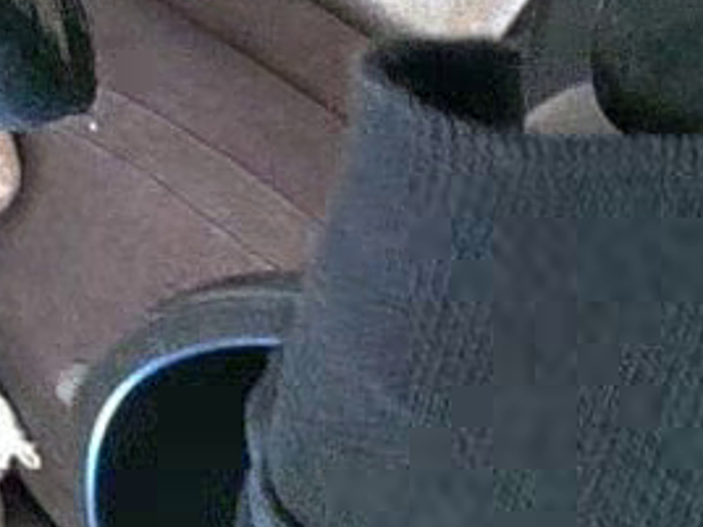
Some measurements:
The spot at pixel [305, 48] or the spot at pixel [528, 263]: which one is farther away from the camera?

the spot at pixel [305, 48]

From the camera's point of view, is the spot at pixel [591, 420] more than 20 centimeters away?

no

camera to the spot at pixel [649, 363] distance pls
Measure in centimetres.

~9.4 centimeters

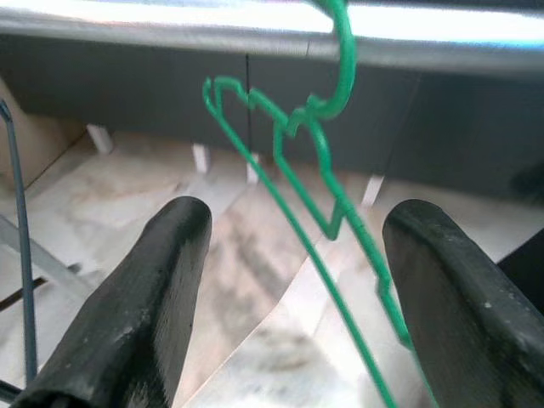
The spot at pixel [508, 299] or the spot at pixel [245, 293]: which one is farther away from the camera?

the spot at pixel [245, 293]

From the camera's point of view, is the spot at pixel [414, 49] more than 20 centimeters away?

no

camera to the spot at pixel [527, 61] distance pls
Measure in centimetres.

~9.5 centimeters

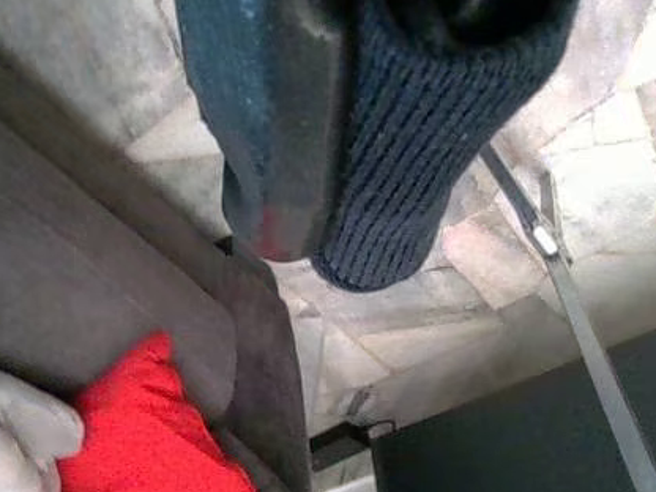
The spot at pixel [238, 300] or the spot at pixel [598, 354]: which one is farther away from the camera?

the spot at pixel [238, 300]

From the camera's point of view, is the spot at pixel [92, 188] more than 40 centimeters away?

yes

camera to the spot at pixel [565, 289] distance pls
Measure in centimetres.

~68.7 centimeters

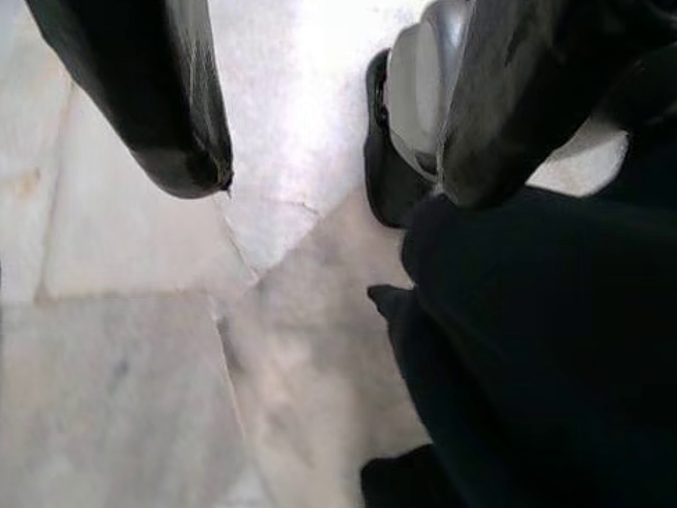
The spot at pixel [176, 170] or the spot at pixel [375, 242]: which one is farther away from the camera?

the spot at pixel [375, 242]

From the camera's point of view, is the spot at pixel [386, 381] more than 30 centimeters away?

yes

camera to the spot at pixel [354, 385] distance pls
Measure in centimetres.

~59.2 centimeters

